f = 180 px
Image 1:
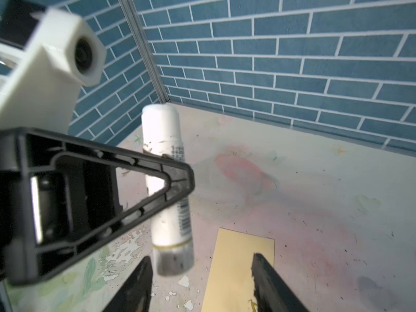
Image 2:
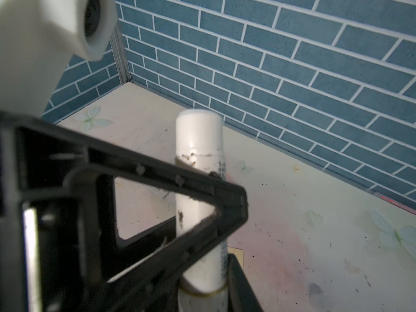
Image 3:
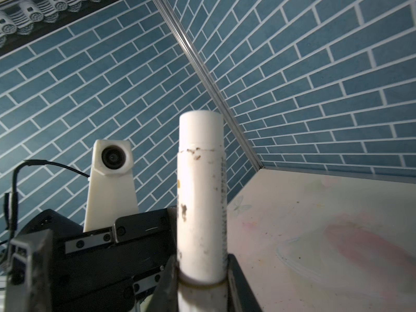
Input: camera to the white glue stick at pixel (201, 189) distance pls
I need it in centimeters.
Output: 7.9 cm
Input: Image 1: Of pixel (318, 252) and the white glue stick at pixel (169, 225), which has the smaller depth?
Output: the white glue stick at pixel (169, 225)
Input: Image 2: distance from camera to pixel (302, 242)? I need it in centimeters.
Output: 38.0 cm
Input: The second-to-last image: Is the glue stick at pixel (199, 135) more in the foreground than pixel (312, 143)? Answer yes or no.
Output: yes
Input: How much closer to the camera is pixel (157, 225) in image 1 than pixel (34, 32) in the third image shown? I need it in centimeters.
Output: 42.0 cm
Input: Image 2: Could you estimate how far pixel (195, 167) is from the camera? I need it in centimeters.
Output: 7.8 cm
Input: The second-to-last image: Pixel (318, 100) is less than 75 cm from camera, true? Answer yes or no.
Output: yes
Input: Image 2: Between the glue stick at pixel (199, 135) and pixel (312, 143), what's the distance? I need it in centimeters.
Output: 53.8 cm
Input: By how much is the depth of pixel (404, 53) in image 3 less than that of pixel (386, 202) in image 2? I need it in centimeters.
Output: 15.3 cm
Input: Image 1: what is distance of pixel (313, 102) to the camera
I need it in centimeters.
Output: 48.7 cm
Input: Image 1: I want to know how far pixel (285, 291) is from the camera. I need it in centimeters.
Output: 6.9 cm
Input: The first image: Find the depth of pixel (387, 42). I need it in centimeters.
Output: 34.6 cm
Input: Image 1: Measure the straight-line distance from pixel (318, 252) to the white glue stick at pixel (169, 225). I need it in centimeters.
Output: 33.3 cm
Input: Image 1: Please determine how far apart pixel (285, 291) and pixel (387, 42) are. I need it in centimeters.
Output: 47.3 cm
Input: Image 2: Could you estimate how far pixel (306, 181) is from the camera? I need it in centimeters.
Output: 48.4 cm
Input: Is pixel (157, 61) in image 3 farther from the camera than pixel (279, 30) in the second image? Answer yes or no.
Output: yes
